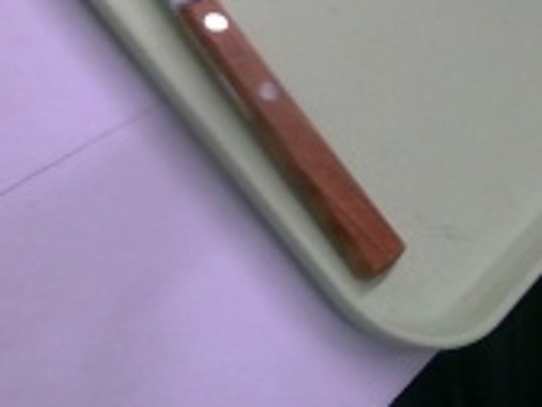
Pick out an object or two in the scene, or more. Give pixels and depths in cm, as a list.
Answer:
- fork [222, 52]: 21.1 cm

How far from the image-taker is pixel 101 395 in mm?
169

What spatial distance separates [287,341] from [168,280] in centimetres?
3.6

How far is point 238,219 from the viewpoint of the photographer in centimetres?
20.3

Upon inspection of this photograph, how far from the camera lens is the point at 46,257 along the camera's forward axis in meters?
0.18

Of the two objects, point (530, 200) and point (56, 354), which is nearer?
point (56, 354)

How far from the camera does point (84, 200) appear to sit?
7.36 inches

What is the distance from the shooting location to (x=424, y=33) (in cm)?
25.8

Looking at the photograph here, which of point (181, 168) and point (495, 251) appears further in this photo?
point (495, 251)

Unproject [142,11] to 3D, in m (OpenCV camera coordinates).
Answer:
(-0.041, -0.061, 0.215)

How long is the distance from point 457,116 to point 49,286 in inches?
5.89

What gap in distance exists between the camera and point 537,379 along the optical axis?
0.22 m

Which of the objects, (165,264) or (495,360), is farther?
(495,360)

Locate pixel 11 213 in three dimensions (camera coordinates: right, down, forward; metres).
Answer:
(-0.068, 0.002, 0.178)

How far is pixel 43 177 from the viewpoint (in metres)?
0.18

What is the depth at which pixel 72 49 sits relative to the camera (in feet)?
0.67

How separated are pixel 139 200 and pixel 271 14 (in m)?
0.08

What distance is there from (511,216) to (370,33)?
0.08m
